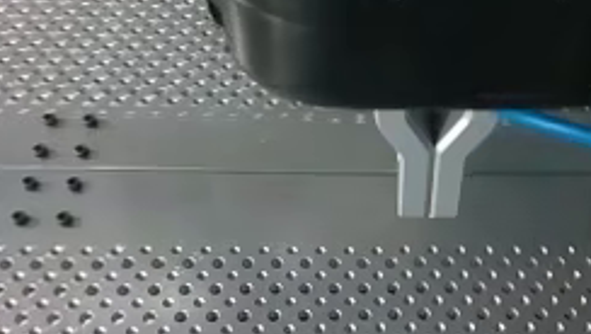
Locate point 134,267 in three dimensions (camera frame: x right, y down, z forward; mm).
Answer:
(-108, 68, 515)

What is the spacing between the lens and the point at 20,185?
55.9 centimetres

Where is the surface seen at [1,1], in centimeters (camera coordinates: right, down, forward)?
(-25.7, -14.6, 68.2)

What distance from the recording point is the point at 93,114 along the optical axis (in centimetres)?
59.9

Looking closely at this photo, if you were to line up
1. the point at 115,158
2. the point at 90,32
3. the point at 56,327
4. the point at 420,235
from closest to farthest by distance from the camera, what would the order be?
the point at 56,327, the point at 420,235, the point at 115,158, the point at 90,32

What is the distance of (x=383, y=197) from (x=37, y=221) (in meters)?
0.246

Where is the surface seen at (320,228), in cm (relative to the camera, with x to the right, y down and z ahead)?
(1.8, 4.4, 53.0)

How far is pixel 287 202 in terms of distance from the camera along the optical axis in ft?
1.789

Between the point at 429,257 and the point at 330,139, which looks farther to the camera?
the point at 330,139

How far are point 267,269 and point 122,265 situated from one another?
0.098m

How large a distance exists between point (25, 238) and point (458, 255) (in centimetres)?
30.1

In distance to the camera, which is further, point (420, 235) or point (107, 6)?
point (107, 6)

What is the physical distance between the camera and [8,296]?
0.504 m

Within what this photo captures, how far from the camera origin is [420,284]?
502 mm

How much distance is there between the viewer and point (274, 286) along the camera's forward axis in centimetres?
50.6

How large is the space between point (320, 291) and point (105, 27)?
1.041ft

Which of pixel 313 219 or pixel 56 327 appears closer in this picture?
pixel 56 327

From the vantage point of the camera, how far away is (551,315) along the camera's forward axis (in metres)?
0.485

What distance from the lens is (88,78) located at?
62.3 cm

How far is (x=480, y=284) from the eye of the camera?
50.1 centimetres

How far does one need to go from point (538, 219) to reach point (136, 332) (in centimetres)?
29.3

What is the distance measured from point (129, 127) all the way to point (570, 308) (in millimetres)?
356

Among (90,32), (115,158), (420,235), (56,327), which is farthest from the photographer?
(90,32)
